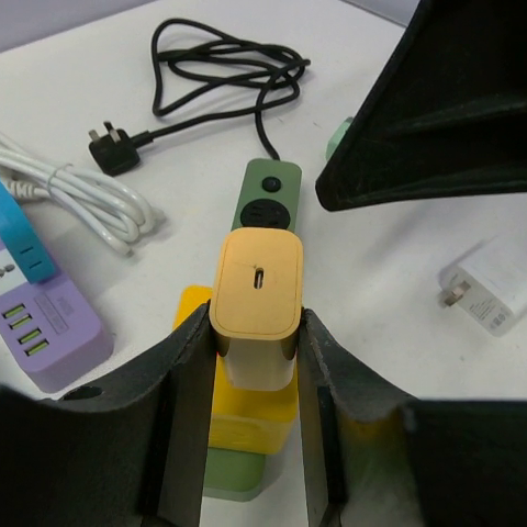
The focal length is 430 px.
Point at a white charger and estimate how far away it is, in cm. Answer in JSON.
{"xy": [495, 282], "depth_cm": 29.5}
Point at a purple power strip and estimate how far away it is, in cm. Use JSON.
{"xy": [56, 339], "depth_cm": 24.7}
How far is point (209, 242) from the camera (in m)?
0.34
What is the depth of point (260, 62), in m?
0.49
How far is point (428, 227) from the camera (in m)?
0.36
